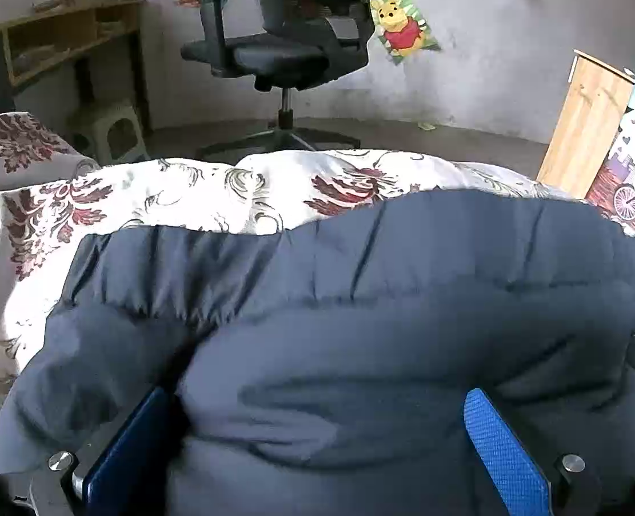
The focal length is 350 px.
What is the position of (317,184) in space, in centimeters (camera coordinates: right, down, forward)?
(0.0, -7.1, 33.1)

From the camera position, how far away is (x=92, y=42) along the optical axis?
0.77 m

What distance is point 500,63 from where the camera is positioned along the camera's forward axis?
5.155 feet

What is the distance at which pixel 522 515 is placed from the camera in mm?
55

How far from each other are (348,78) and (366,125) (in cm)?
26.8

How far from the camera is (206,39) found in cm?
72.5

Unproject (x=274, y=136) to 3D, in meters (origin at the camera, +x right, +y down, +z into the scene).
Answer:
(-0.142, -0.407, 1.108)

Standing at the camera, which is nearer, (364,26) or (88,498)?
(88,498)

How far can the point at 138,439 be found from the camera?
0.08 meters

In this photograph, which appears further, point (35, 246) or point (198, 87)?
point (198, 87)

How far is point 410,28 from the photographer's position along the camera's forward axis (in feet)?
4.71

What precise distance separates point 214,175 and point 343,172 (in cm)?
13.8

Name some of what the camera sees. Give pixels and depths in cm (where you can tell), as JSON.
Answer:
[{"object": "large dark navy padded jacket", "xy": [366, 333]}, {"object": "wooden cabinet", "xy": [585, 123], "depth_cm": 94.8}, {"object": "small stool", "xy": [111, 128], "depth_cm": 109.1}, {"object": "black office chair", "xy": [304, 26], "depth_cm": 70.7}, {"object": "wooden desk", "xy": [70, 31], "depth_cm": 63.8}]

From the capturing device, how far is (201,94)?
1.51 m

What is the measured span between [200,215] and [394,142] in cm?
145.9

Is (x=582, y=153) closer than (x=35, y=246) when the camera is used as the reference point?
No

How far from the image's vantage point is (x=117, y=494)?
6.0 centimetres

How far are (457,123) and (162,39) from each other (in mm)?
1640
